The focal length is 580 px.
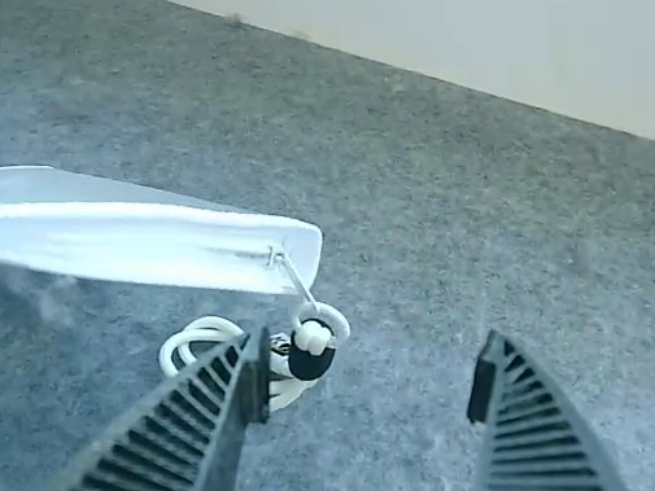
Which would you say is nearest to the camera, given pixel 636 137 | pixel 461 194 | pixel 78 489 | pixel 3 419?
pixel 78 489

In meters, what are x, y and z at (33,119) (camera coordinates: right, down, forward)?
(-0.202, -0.086, 0.396)

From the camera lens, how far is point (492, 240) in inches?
14.46

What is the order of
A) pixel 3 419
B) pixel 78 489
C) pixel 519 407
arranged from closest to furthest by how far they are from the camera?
pixel 78 489
pixel 519 407
pixel 3 419

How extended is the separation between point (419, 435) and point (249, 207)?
0.555 feet

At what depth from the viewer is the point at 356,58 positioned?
1.620ft

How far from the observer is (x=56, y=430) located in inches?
10.14

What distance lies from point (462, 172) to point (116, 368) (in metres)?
0.26

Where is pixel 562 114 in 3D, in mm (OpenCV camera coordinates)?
(187, -105, 470)

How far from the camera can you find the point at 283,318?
12.20 inches

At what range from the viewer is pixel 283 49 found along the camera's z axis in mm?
492

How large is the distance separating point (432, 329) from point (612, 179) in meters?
0.20

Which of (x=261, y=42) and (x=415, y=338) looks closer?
(x=415, y=338)

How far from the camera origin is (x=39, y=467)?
24.7 centimetres

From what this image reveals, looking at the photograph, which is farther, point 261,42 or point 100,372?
point 261,42

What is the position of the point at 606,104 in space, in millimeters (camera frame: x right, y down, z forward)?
(216, -110, 457)

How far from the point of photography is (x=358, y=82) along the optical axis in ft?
1.54

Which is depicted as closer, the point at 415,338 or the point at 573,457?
the point at 573,457

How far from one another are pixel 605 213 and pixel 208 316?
0.890 ft

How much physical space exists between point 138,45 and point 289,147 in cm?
17.1

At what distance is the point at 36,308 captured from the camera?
29.7 cm

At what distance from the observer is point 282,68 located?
0.47 m

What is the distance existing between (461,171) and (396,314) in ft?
0.45
